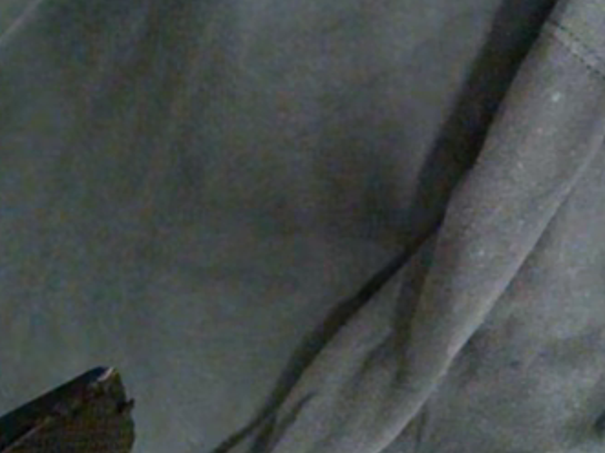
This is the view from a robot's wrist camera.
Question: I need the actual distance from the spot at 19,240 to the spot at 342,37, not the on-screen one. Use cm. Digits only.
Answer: 19.1

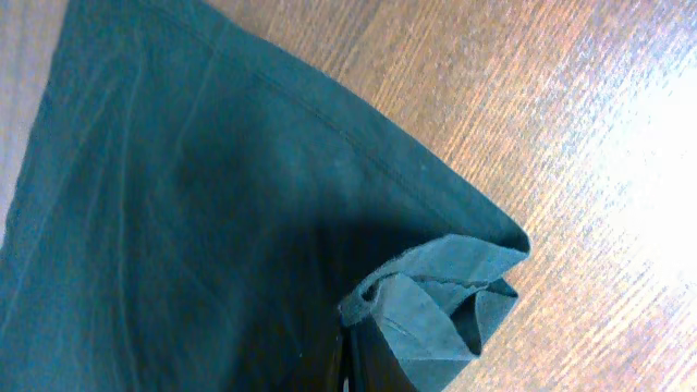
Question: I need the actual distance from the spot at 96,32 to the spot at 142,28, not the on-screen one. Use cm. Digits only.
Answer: 5.3

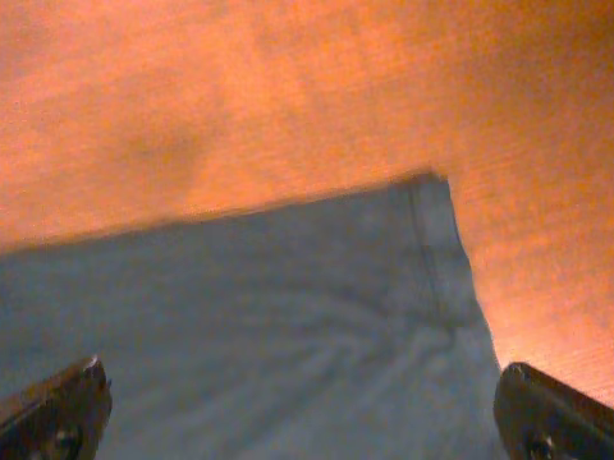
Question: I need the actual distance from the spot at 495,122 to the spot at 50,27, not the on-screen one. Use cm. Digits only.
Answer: 31.7

